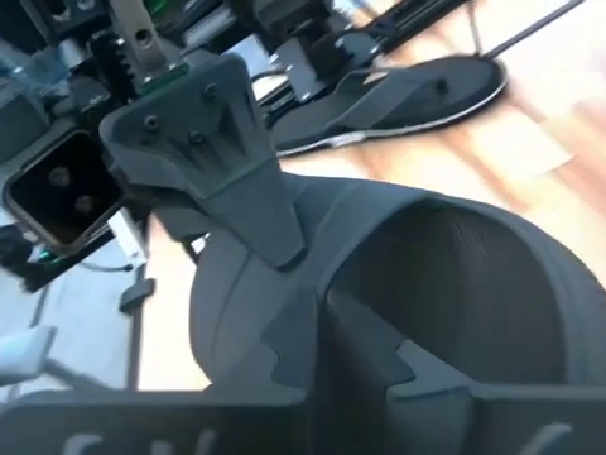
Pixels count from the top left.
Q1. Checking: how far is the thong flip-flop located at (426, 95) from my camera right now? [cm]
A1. approx. 42.1 centimeters

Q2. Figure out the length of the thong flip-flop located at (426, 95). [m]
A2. approx. 0.286 meters

